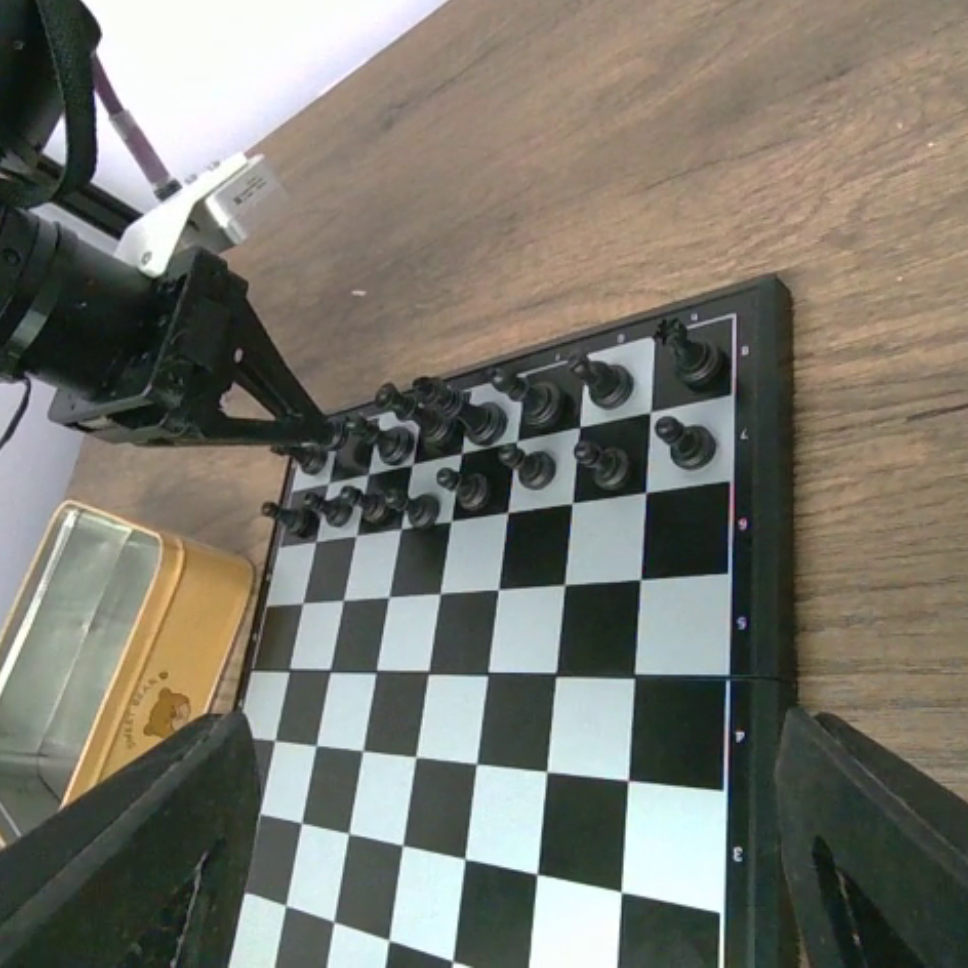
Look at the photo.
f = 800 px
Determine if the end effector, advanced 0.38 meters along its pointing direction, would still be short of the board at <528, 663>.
nope
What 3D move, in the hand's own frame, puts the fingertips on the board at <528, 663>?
0.005 meters right; 0.113 meters down; 0.163 meters forward
